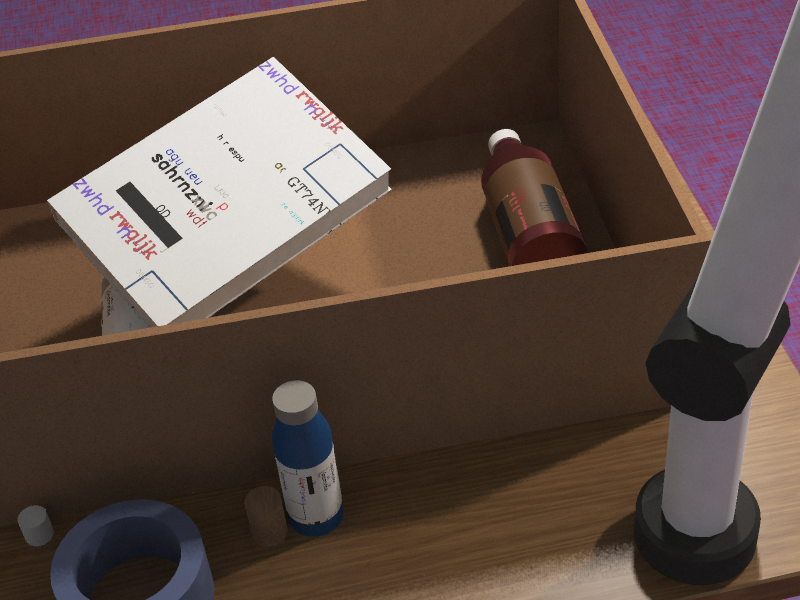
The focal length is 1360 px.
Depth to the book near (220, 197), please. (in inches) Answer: About 44.0 in.
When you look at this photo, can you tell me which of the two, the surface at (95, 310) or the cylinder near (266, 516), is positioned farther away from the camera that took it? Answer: The more distant is the surface at (95, 310).
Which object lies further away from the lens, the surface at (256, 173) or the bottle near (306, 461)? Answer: Looks like the surface at (256, 173).
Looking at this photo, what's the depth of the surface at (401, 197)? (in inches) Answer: It's 50.8 in away.
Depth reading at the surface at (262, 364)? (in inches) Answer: The camera is 38.2 in from the surface at (262, 364).
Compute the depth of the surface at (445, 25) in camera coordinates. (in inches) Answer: The camera is 49.8 in from the surface at (445, 25).
